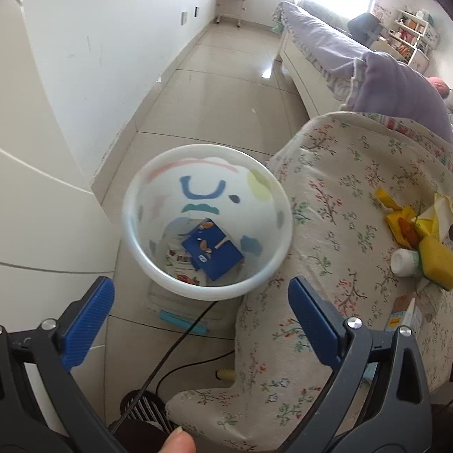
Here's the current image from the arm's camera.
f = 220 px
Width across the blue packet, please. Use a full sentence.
The span of the blue packet from edge to edge is 97mm.
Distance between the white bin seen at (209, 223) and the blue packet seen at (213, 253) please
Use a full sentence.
A straight line from the white bin to the blue packet would be 55mm long.
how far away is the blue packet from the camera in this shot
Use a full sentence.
The blue packet lies at roughly 361mm from the camera.
